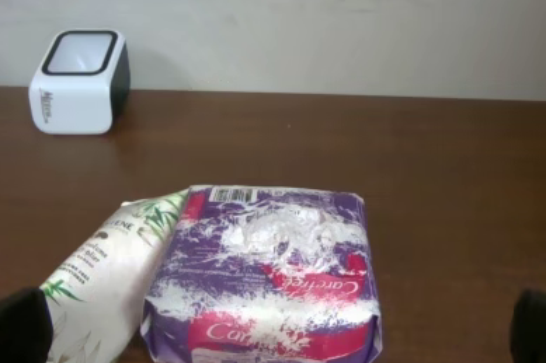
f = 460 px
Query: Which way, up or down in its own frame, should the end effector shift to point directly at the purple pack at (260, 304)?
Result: down
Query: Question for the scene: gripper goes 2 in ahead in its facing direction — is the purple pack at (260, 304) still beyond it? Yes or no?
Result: yes
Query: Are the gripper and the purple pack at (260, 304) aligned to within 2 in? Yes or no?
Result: no
